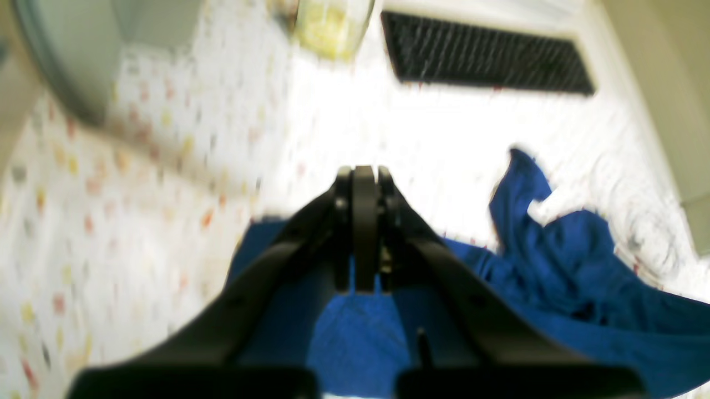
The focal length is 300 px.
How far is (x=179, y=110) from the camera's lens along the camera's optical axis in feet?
1.104

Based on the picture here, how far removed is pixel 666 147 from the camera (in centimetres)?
61.7

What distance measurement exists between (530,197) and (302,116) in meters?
0.352

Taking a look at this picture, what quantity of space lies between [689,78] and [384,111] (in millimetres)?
676

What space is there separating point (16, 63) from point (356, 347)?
1.481ft

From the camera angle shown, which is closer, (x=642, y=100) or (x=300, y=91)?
(x=300, y=91)

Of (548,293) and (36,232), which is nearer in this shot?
(36,232)

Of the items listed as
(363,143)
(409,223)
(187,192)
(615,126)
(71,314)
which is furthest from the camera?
(615,126)

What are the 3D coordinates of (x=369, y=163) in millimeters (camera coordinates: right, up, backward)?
(12, 50, -385)

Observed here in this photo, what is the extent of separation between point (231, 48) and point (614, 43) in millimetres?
853

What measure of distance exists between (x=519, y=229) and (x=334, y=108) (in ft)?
1.002

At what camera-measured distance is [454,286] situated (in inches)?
2.61

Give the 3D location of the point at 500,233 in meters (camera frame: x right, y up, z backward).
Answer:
(0.193, -0.043, -0.414)

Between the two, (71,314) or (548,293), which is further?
(548,293)

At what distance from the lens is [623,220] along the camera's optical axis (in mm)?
507

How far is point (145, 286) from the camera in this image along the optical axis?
266mm

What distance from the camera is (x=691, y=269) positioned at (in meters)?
0.520

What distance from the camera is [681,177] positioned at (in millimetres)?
588

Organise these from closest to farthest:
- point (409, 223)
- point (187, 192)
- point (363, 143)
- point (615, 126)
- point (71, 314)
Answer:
point (409, 223), point (71, 314), point (187, 192), point (363, 143), point (615, 126)

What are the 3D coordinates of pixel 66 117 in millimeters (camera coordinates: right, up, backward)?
(-298, 86, -301)

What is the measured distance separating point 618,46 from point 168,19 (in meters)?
0.927

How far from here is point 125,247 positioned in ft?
0.891

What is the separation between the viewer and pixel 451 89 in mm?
480
